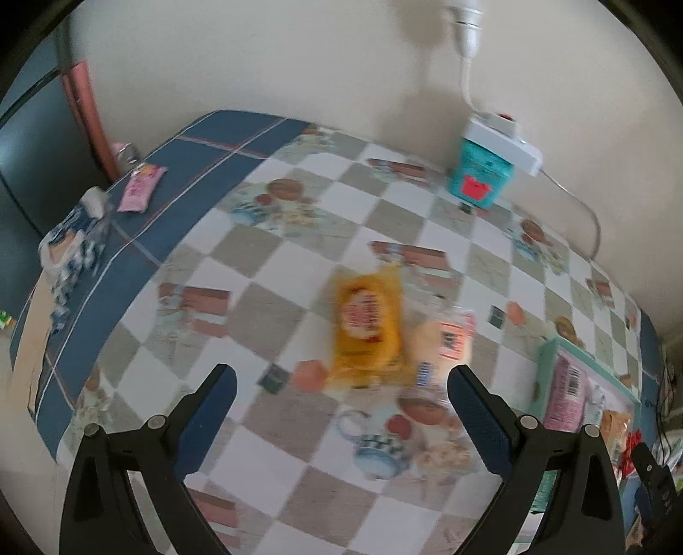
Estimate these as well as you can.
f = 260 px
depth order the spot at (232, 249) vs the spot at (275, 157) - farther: the spot at (275, 157)
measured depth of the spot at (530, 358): 0.240 meters
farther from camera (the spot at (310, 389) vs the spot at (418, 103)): the spot at (418, 103)
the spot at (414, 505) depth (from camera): 0.167 meters
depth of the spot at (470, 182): 0.319 meters
